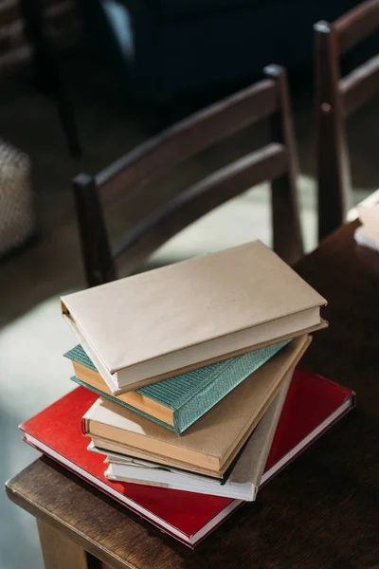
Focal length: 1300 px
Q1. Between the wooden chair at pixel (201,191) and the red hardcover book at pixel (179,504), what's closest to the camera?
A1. the red hardcover book

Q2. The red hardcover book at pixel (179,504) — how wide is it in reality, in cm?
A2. 17.2 cm

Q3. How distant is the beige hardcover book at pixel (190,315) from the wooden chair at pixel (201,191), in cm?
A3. 54.0 cm

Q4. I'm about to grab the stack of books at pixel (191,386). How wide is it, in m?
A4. 0.269 m

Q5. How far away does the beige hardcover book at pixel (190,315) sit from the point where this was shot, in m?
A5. 1.197 m

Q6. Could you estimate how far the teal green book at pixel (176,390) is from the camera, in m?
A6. 1.150 m

